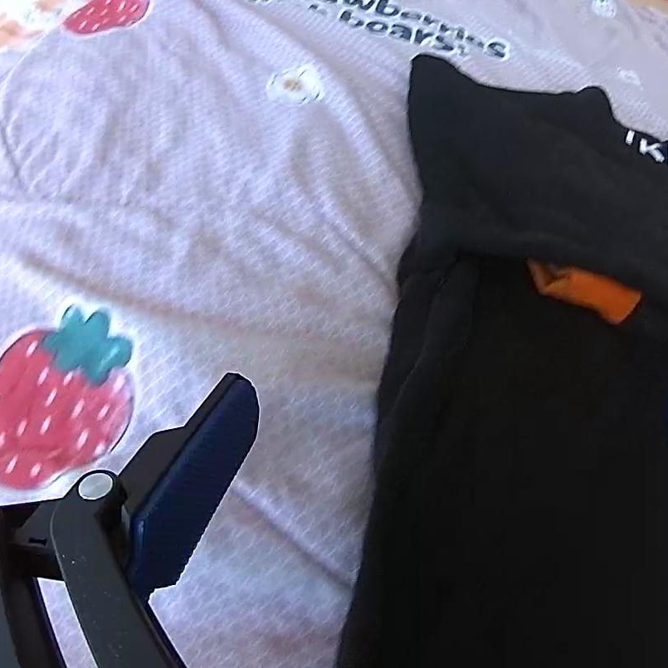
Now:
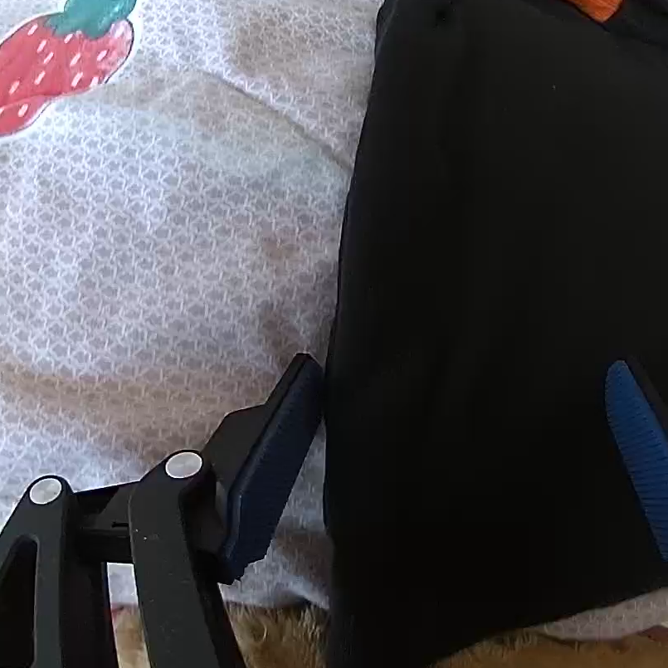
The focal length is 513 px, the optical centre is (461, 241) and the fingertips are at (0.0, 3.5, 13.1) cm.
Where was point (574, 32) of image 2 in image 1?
[585, 353]
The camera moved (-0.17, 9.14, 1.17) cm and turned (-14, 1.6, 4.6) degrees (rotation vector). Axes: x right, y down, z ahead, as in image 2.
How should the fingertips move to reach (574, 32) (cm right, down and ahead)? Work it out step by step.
In image 1: (585, 353)
Lens distortion: too large to triangulate
Depth by eye ~ 21.1 cm
Right of the camera ~ 5.1 cm
Down from the camera ~ -9.3 cm
From the fingertips = (right, down, depth) - fingertips = (5.1, -9.3, 21.1) - (0.0, 3.5, 13.1) = (5.1, -12.8, 8.0) cm
If I closed now, would that point be between the fingertips? no
